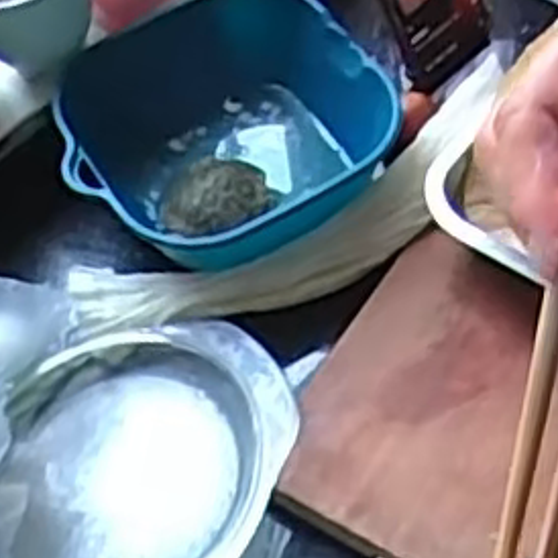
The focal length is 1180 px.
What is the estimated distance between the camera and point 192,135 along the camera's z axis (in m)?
0.752

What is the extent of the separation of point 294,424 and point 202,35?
0.885ft

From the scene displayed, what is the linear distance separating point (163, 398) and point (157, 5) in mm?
257

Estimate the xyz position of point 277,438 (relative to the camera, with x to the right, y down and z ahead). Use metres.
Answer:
(0.000, 0.080, 0.597)

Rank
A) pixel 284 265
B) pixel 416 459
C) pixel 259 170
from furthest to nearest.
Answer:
pixel 259 170
pixel 284 265
pixel 416 459

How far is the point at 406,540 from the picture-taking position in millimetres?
573

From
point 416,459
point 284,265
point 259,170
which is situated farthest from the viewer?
point 259,170

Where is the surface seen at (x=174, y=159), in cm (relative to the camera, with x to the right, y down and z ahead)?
(-6.6, -7.5, 74.4)

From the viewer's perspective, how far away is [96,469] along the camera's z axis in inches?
25.15

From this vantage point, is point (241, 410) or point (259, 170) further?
point (259, 170)

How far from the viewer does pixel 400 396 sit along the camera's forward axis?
0.624 m

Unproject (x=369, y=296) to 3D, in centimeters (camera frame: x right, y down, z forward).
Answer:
(5.2, 1.0, 67.0)

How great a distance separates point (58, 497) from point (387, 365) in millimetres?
188

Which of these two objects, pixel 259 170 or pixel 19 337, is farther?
pixel 259 170

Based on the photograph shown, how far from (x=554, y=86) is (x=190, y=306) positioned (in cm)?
37.2

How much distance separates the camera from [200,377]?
2.105ft

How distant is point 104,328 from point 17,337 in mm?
47

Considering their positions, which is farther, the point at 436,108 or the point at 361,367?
the point at 436,108

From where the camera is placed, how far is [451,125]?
679 millimetres

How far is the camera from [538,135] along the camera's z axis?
30.7 centimetres

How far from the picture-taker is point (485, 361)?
24.65 inches

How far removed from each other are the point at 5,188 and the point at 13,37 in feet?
0.290

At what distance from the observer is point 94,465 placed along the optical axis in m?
0.641
